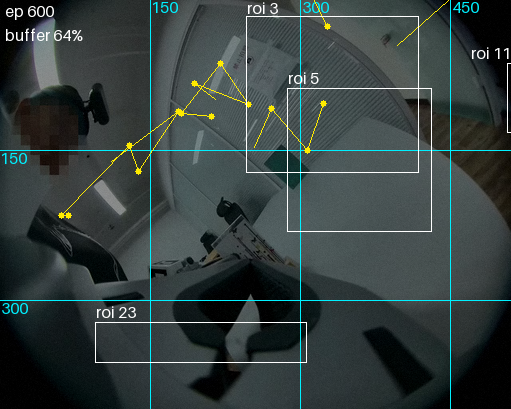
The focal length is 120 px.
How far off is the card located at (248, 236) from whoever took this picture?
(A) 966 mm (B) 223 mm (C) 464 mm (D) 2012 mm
(B) 223 mm
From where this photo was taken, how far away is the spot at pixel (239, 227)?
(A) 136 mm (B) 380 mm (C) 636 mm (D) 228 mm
(D) 228 mm
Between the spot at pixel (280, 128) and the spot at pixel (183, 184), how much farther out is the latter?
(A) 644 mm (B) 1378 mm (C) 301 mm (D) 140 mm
(B) 1378 mm
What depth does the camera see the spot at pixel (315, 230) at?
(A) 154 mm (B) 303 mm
(B) 303 mm
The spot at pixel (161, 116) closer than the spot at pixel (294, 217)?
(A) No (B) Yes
(A) No
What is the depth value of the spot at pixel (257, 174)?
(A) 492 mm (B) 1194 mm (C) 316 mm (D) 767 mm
(B) 1194 mm
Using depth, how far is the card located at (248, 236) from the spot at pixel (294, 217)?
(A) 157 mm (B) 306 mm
(B) 306 mm
